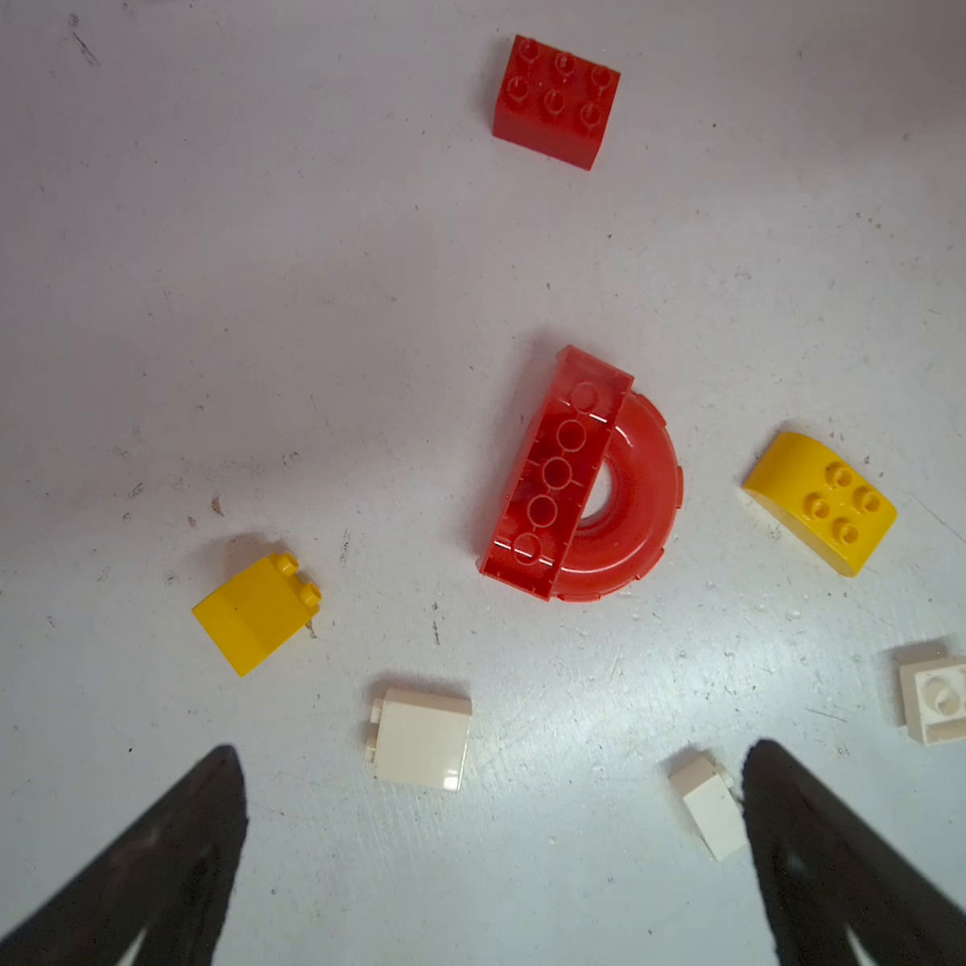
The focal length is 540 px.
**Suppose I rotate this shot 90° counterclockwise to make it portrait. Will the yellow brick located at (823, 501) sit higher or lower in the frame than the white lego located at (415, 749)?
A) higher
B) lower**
A)

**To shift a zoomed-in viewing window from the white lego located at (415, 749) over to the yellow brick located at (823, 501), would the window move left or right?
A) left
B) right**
B)

